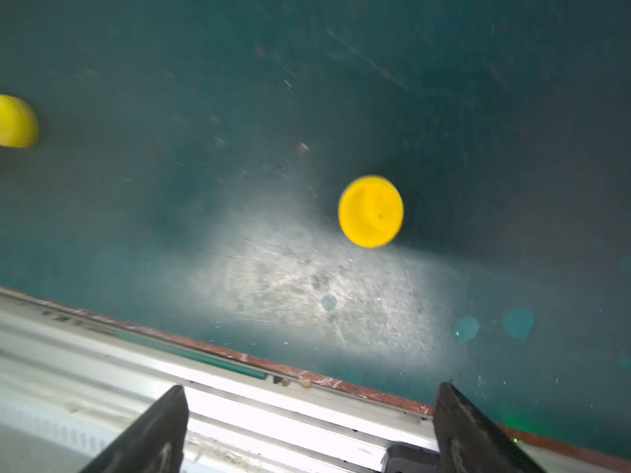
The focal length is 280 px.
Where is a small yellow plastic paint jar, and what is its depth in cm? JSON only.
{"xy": [370, 211], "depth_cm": 13.3}
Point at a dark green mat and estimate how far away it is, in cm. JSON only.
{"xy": [504, 129], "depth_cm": 14.4}
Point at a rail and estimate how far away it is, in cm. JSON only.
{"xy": [288, 413], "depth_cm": 21.5}
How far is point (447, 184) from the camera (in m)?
0.155
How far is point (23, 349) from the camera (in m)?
0.253
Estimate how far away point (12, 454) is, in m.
0.302
